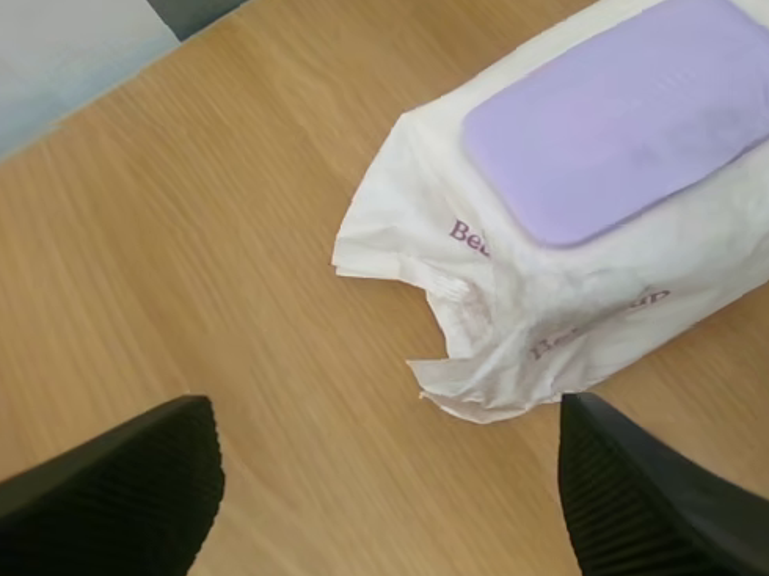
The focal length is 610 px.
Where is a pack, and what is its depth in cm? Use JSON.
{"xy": [567, 303], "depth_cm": 19.0}
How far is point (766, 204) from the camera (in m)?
0.195
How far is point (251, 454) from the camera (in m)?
0.261
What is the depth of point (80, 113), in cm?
35.0
